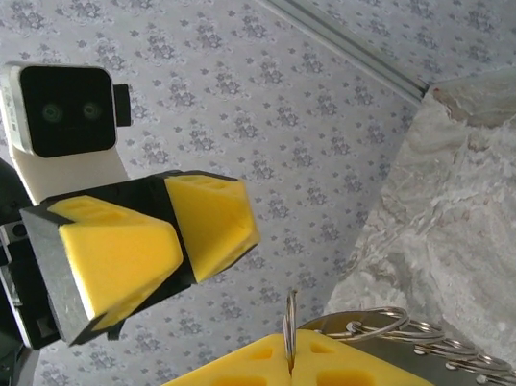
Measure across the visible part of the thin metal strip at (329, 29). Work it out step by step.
Real size ≈ 4.6 cm
Edges: (321, 42), (335, 21)
Size in pixels = √((335 − 321)² + (42 − 21)²) = 25 px
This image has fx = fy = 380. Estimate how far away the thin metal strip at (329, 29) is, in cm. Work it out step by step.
Distance = focal length × real size / size in pixels = 380 × 4.6 / 25 = 69.9 cm
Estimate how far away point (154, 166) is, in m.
0.686
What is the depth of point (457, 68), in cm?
67.1
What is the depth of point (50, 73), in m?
0.167
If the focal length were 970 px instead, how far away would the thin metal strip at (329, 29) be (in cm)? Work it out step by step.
Distance = focal length × real size / size in pixels = 970 × 4.6 / 25 = 178.5 cm
